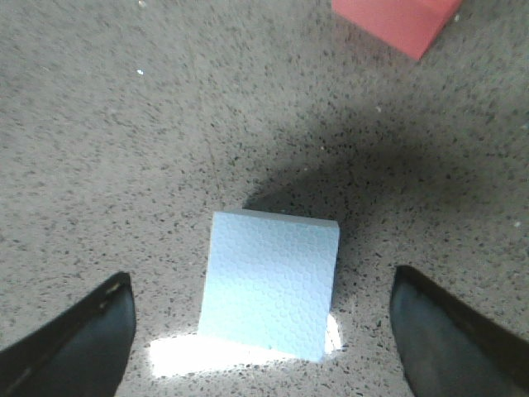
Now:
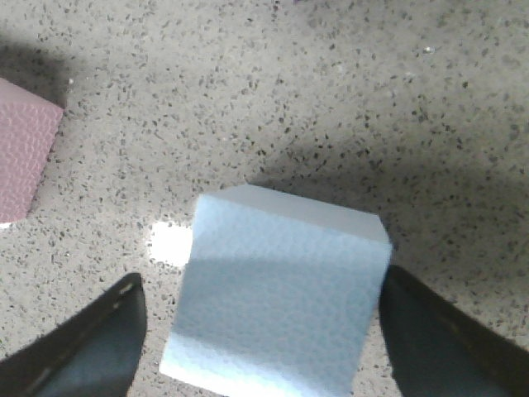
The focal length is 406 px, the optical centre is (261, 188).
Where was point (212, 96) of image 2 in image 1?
out of view
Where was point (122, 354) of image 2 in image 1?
on the gripper
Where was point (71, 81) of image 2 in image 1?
out of view
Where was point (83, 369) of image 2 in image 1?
on the gripper
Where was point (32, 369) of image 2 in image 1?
on the gripper
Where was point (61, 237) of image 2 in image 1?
out of view
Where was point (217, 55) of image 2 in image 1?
out of view
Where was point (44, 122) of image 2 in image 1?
out of view
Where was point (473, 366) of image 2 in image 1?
on the gripper
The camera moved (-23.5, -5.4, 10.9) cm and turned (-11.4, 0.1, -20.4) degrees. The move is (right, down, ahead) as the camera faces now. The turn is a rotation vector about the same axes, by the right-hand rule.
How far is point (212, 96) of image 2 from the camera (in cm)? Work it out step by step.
Match in image 1: out of view, so can't triangulate
Depth ≈ 18.4 cm
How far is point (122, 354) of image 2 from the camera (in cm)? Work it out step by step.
Match in image 1: it moves with the camera, so can't triangulate
Depth ≈ 9.8 cm
